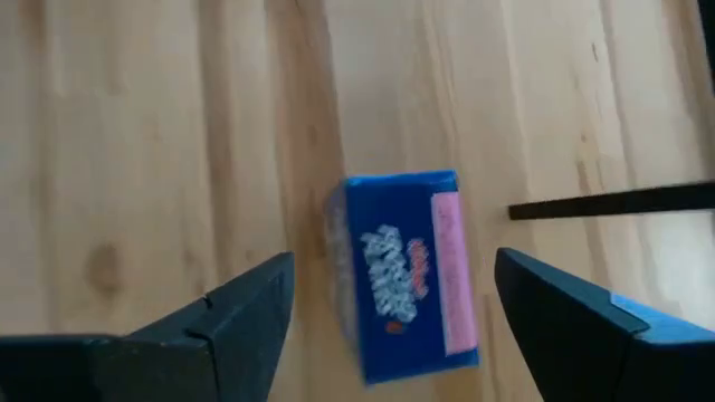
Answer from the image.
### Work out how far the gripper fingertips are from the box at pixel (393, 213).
20mm

